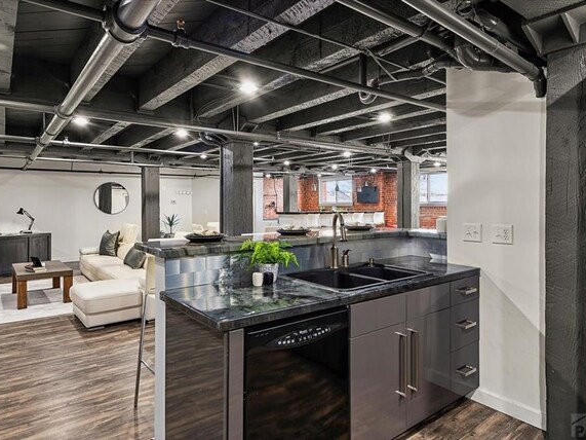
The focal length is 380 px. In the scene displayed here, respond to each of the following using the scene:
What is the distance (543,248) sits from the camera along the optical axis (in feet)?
7.86

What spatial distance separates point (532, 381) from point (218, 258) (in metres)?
2.17

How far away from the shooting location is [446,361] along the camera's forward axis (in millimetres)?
2496

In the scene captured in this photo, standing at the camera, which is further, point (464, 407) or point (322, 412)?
point (464, 407)

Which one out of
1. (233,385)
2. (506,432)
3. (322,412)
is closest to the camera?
(233,385)

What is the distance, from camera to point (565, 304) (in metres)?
2.11

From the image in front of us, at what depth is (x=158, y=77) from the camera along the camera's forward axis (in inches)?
135

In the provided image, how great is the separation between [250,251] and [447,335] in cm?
140

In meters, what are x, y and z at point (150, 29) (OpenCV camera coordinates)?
(-0.72, -0.96, 1.89)

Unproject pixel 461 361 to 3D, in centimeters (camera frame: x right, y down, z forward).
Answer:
(115, 96, 261)

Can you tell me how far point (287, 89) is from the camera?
403cm

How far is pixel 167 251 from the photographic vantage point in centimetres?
199

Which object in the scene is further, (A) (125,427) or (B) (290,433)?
(A) (125,427)

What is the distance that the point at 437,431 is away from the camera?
2.35 metres

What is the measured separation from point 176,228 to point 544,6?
10.7 m

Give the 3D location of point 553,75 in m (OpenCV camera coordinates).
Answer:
(1.44, -0.80, 2.12)

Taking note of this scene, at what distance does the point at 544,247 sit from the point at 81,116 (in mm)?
4037

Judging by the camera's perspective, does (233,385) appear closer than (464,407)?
Yes

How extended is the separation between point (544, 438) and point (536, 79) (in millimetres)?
2128

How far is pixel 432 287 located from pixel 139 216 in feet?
30.9

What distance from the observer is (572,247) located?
2084 millimetres

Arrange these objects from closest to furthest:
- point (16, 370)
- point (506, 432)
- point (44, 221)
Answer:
point (506, 432) < point (16, 370) < point (44, 221)

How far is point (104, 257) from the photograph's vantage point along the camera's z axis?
23.9ft
